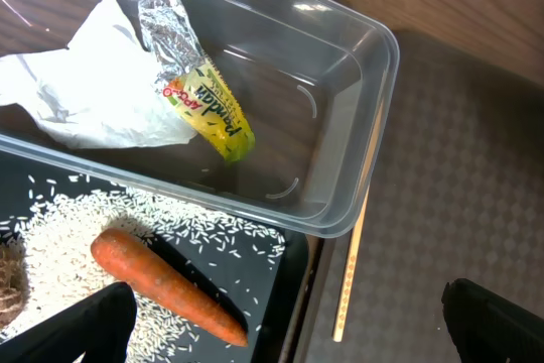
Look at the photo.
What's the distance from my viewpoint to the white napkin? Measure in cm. 23.2 cm
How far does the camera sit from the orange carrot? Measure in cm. 22.1 cm
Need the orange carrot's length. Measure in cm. 13.1 cm
